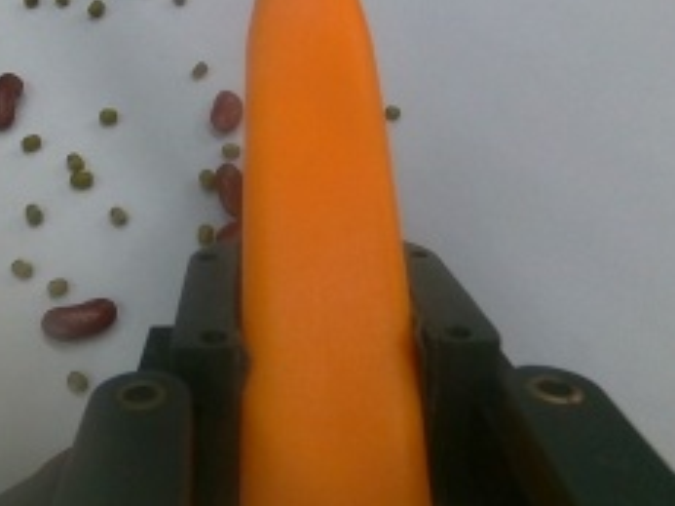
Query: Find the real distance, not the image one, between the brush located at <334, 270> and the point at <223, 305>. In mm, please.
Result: about 16 mm
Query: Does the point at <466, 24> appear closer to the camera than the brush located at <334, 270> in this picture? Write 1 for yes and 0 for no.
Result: 0
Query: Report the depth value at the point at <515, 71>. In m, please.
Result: about 0.216 m
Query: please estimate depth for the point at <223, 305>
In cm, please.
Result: about 8.4 cm
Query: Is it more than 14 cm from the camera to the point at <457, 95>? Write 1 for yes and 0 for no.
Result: 1
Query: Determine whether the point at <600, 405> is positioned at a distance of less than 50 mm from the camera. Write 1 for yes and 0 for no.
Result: 0
